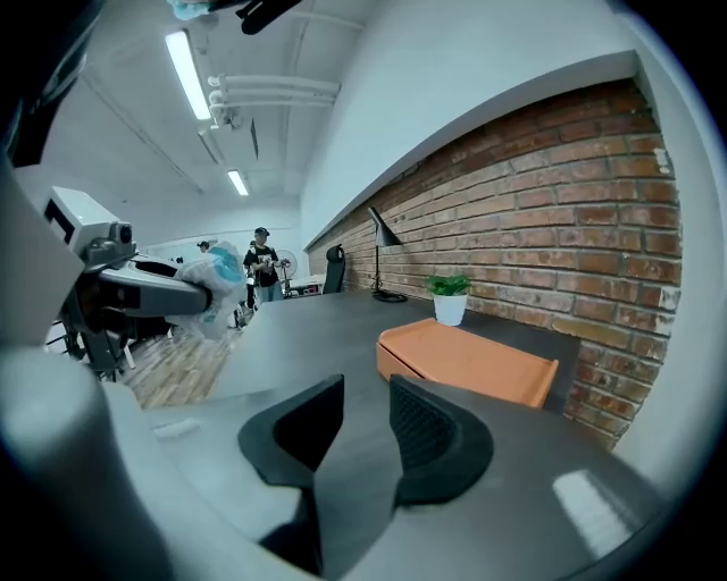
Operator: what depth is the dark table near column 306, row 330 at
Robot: 558mm.
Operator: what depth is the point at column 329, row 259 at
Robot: 1845mm.
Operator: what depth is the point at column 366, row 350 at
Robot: 412mm.
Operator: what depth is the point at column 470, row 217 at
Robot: 567mm.
